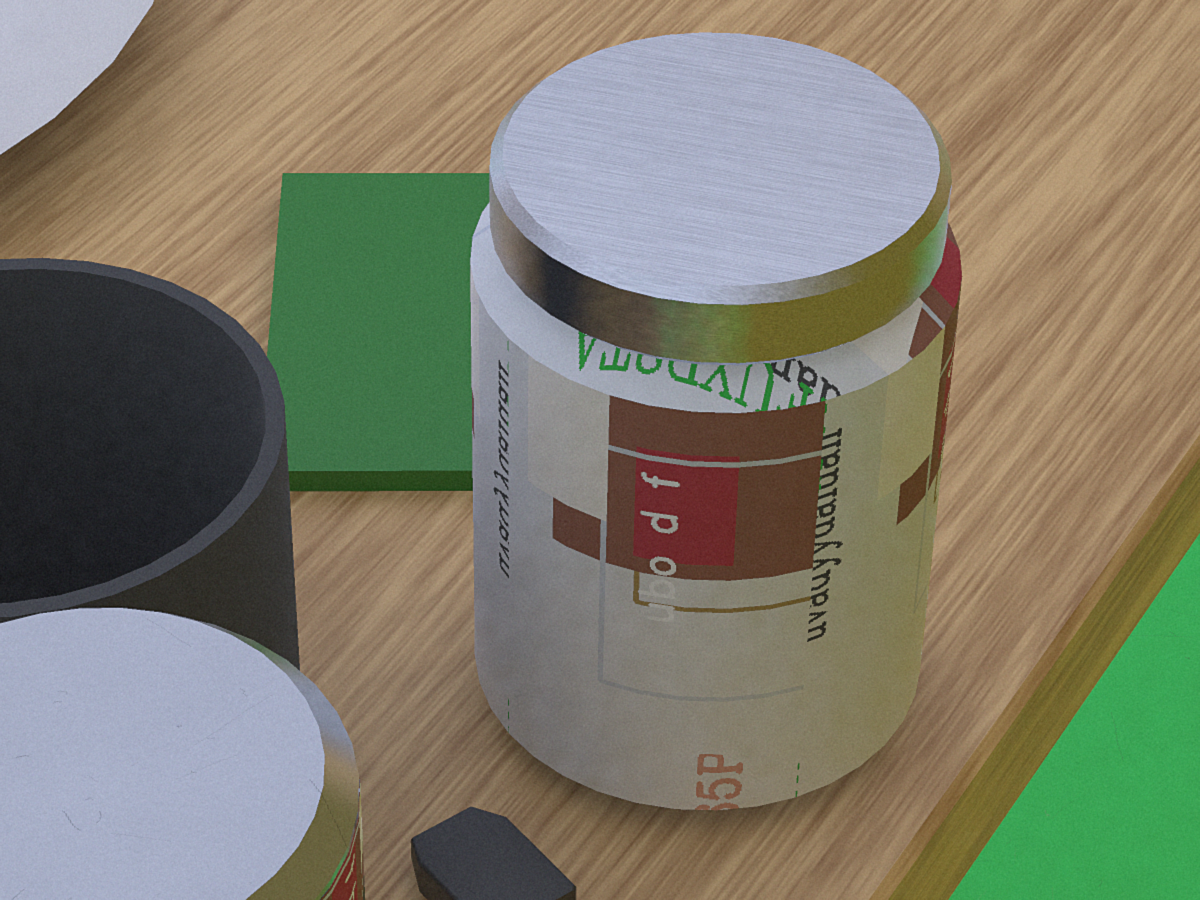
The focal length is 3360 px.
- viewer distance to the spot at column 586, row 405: 0.51 m.
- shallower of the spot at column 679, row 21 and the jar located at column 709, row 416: The jar located at column 709, row 416.
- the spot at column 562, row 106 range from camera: 0.53 m.
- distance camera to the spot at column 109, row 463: 0.58 m.
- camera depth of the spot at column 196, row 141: 0.71 m.
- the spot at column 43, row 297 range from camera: 0.55 m.
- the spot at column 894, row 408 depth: 0.51 m.
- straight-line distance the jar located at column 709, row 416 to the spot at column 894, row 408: 0.03 m.
